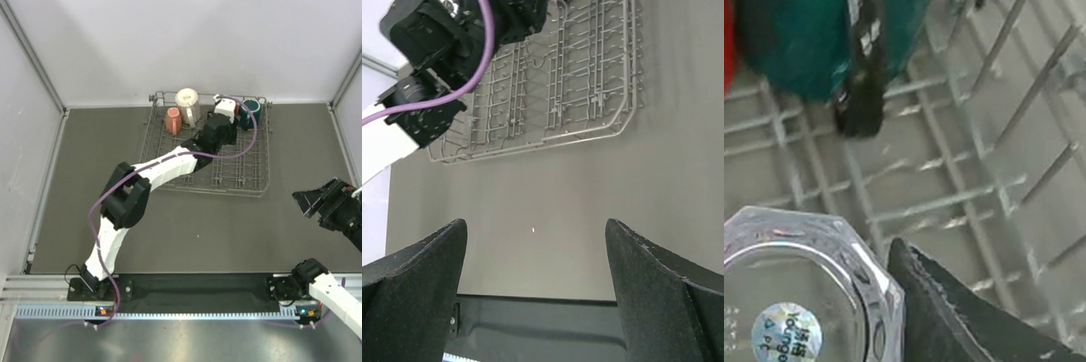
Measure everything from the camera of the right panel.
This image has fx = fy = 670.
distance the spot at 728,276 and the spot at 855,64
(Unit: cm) 12.9
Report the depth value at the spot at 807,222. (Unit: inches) 5.6
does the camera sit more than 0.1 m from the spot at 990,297 Yep.
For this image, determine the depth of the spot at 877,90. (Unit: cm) 25.4
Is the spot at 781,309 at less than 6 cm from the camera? Nope.
